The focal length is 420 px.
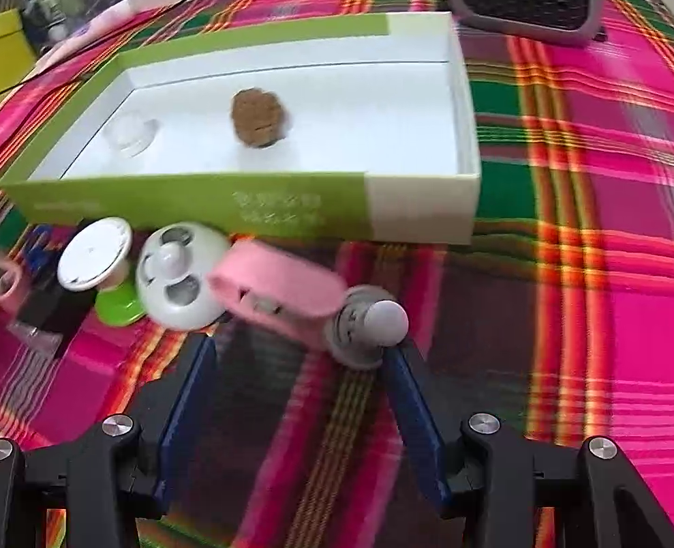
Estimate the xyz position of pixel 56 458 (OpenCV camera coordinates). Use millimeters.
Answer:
(-53, 37, 62)

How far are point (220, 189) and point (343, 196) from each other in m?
0.046

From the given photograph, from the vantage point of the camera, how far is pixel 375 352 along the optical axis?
0.382 ft

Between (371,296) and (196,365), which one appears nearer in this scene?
(196,365)

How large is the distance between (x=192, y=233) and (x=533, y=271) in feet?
0.427

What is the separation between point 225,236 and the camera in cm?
16.4

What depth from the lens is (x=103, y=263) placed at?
0.134 m

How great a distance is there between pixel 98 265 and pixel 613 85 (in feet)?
0.981

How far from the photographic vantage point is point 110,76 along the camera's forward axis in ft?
0.820

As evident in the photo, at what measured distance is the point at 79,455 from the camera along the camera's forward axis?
6.0 cm

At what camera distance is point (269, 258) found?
133 millimetres

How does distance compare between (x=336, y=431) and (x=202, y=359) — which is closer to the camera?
(x=202, y=359)

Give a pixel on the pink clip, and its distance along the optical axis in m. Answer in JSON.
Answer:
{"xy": [275, 301], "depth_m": 0.125}

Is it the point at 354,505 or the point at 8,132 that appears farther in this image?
the point at 8,132

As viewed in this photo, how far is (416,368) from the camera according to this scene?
0.333 ft

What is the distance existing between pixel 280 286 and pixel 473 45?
0.229m

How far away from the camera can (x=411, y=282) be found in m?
0.150

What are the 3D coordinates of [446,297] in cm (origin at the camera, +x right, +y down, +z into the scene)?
(3.9, 0.9, 14.4)
